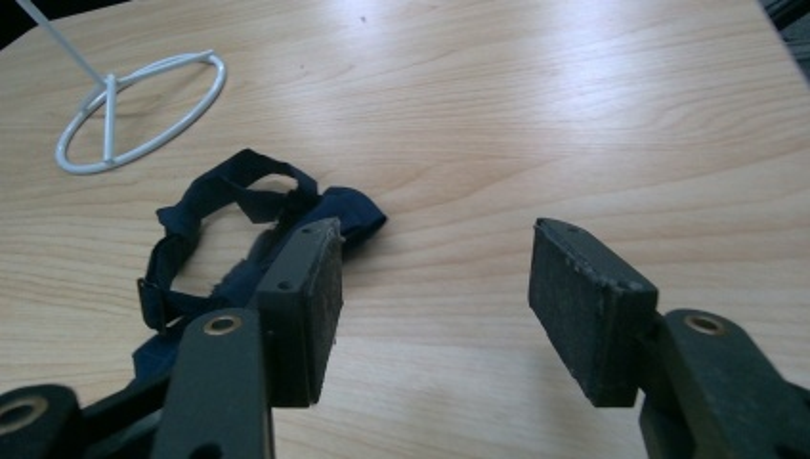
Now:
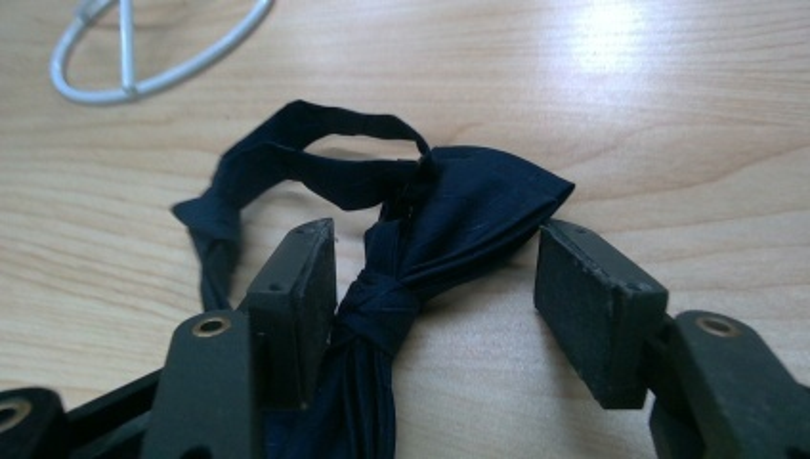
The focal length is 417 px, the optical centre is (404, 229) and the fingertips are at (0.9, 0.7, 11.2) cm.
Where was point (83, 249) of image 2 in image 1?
[62, 274]
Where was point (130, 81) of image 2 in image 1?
[110, 155]
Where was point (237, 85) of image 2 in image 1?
[186, 153]
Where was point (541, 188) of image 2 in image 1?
[360, 214]
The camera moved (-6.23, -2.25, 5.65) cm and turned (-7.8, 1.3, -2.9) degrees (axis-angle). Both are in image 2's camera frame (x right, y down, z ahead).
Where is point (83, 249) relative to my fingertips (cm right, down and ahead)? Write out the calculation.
Match in image 1: (62, 274)
Lens distortion: small
Corrected for the turn = (62, 274) rotated by (7.8, -1.3, 2.9) degrees = (46, 200)
Parallax in y = 200 - 249 = -49 px
Pixels from centre = 200 - 229 = -29 px
Depth = (focal length × move down - pixels from centre × move ahead) / parallax = (417 × (-2.25) - (-29) × 5.65) / (-49) = (-938.25 - (-163.85)) / (-49) = -774.4 / (-49) = 15.8 cm
Right of the camera = (x - centre x) × depth / focal length = (83 - 404) × 15.8 / 417 = -12.2 cm
Down from the camera = (y - centre y) × depth / focal length = (249 - 229) × 15.8 / 417 = 0.8 cm
Offset = (right, down, depth) - fingertips = (-12.2, 0.8, 15.8) - (0.9, 0.7, 11.2) = (-13.1, 0.1, 4.6) cm
If I closed now, would that point be between the fingertips? no
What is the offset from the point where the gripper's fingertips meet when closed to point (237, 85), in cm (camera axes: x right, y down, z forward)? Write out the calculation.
Match in image 1: (186, 153)
Lens distortion: small
Corrected for the turn = (186, 153) rotated by (7.8, -1.3, 2.9) degrees = (171, 79)
Parallax in x = 171 - 237 = -66 px
Pixels from centre = 171 - 404 = -233 px
Depth = (focal length × move right - pixels from centre × move ahead) / parallax = (417 × (-6.23) - (-233) × 5.65) / (-66) = (-2597.91 - (-1316.45)) / (-66) = -1281.46 / (-66) = 19.4 cm
Right of the camera = (x - centre x) × depth / focal length = (237 - 404) × 19.4 / 417 = -7.8 cm
Down from the camera = (y - centre y) × depth / focal length = (85 - 229) × 19.4 / 417 = -6.7 cm
Offset = (right, down, depth) - fingertips = (-7.8, -6.7, 19.4) - (0.9, 0.7, 11.2) = (-8.7, -7.4, 8.2) cm
If I closed now, would that point be between the fingertips? no
